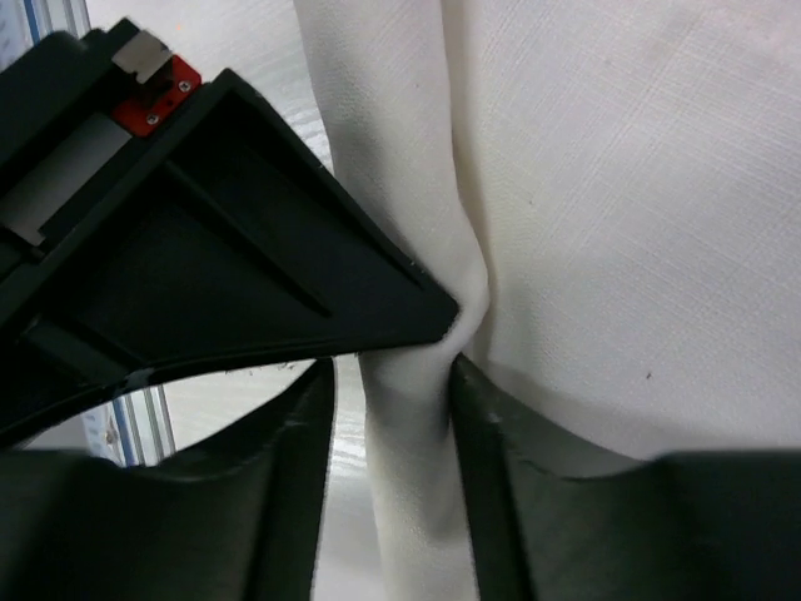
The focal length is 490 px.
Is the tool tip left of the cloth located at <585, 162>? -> yes
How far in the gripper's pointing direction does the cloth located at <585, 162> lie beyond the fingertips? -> about 24 millimeters
